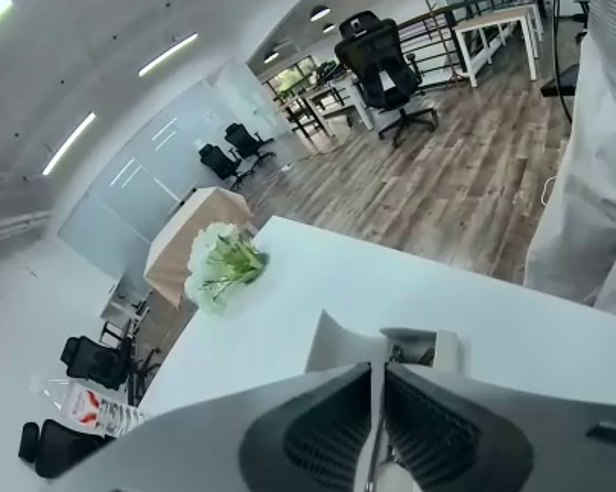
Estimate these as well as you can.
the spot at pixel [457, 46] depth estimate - 1706 millimetres
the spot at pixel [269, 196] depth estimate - 3085 millimetres
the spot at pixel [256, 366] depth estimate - 269 millimetres
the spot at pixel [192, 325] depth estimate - 452 millimetres
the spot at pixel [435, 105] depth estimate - 1925 millimetres
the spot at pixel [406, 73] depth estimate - 1436 millimetres
